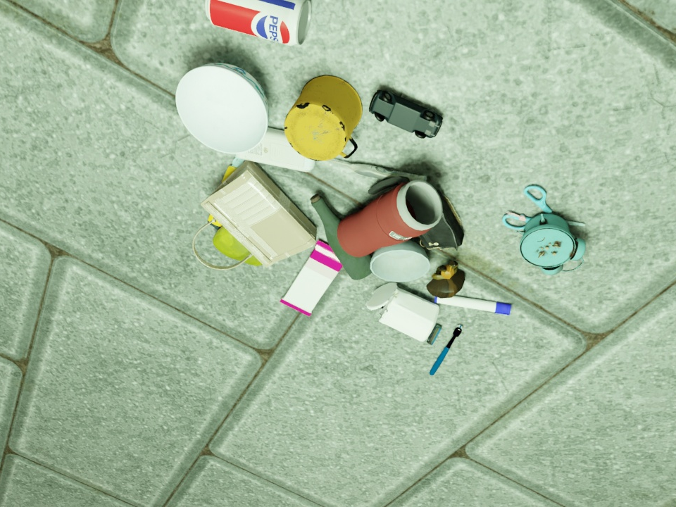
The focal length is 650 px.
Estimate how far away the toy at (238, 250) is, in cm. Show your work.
Edges: (217, 228), (257, 266)
Actual span across the view: about 10.3 cm
Span in the image = sqrt((257 - 217)^2 + (266 - 228)^2) = 55 px
Distance = focal length * actual span / span in the image = 650 * 10.3 / 55 = 121.7 cm
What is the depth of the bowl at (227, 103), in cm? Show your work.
Edges: (176, 108), (268, 108)
Actual span across the view: about 14.2 cm
Span in the image = 268 - 176 = 92 px
Distance = focal length * actual span / span in the image = 650 * 14.2 / 92 = 100.3 cm
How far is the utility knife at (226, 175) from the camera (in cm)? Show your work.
Edges: (237, 157), (213, 225)
Actual span across the view: about 12.8 cm
Span in the image = sqrt((237 - 213)^2 + (225 - 157)^2) = 72 px
Distance = focal length * actual span / span in the image = 650 * 12.8 / 72 = 115.6 cm
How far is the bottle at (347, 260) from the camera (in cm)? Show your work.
Edges: (310, 200), (370, 274)
Actual span across the view: about 17.0 cm
Span in the image = sqrt((370 - 310)^2 + (274 - 200)^2) = 95 px
Distance = focal length * actual span / span in the image = 650 * 17.0 / 95 = 116.3 cm
